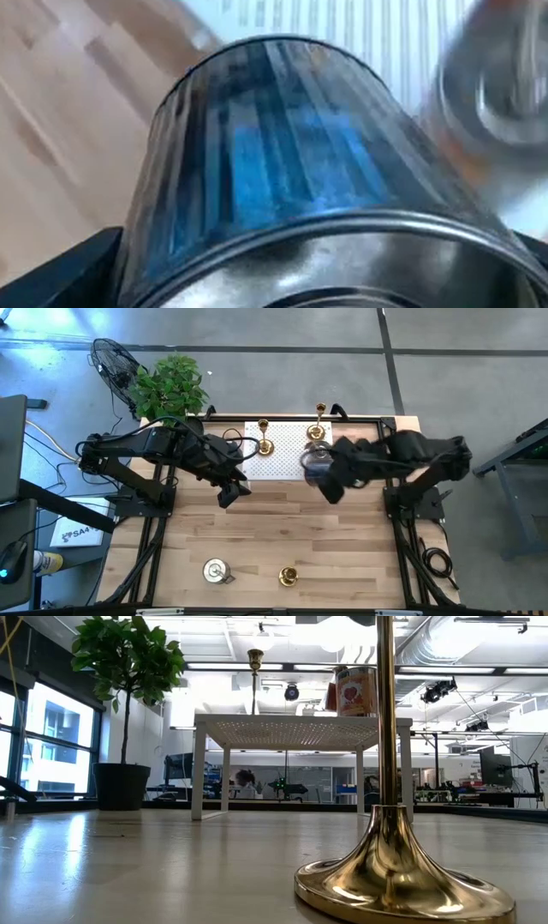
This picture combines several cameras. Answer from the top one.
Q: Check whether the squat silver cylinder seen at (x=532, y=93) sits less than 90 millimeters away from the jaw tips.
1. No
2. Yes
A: 1. No
